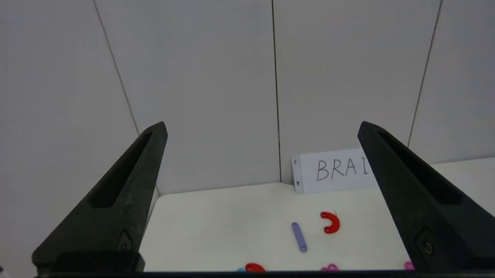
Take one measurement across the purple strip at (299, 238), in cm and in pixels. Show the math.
True span ≈ 7.8 cm
Opposite edges: (294, 222), (304, 252)
Span in the image = √((304 - 294)² + (252 - 222)²) = 32 px
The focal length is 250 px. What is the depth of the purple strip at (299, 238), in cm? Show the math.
Depth = focal length × true span / span in the image = 250 × 7.8 / 32 = 60.9 cm
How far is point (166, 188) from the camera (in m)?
0.790
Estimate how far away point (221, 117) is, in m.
0.678
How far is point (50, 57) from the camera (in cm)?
56.4
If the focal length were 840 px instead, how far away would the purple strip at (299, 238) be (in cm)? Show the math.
Depth = focal length × true span / span in the image = 840 × 7.8 / 32 = 204.8 cm
